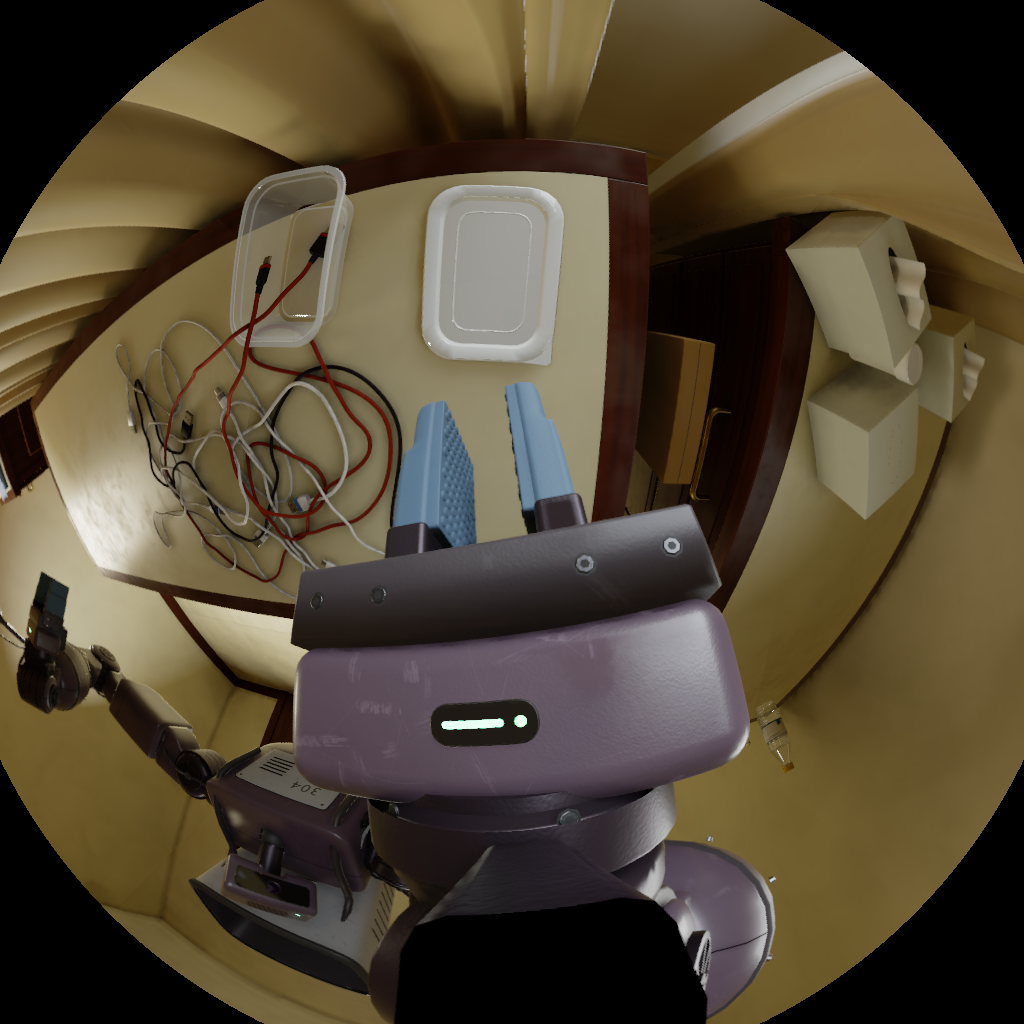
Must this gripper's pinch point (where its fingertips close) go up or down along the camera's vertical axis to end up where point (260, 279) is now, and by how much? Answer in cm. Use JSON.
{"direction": "up", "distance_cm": 13.5}

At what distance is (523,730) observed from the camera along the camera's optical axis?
48mm

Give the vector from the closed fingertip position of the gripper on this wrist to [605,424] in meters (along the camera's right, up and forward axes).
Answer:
(0.087, 0.042, 0.144)

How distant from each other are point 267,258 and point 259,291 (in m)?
0.027

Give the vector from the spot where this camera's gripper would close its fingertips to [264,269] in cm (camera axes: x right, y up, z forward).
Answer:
(-16.8, 14.3, 2.8)

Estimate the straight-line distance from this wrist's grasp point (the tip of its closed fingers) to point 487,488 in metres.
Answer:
0.177

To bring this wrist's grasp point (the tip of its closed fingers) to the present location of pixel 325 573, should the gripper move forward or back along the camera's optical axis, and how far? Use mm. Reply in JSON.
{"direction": "back", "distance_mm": 54}

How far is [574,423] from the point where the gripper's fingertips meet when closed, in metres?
0.162

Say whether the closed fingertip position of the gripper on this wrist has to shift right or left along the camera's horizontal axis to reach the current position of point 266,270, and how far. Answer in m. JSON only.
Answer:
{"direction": "left", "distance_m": 0.166}

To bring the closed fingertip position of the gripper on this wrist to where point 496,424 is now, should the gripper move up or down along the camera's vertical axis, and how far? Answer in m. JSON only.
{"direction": "up", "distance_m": 0.040}

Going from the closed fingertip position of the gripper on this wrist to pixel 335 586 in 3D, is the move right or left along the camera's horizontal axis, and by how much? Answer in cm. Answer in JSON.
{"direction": "left", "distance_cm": 3.2}

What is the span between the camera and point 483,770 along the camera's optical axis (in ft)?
0.149

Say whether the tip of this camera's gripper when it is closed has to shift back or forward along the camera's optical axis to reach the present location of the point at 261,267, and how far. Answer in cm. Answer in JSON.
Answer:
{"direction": "forward", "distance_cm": 2.8}

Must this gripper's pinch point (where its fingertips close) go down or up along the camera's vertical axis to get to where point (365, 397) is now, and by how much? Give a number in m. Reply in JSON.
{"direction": "up", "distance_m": 0.063}

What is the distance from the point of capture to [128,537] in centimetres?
34.3

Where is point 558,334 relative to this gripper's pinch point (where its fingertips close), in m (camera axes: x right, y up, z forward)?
(0.044, 0.102, 0.105)

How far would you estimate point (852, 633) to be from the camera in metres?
0.515

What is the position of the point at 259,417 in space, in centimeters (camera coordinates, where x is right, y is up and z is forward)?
(-24.2, 9.1, 25.8)
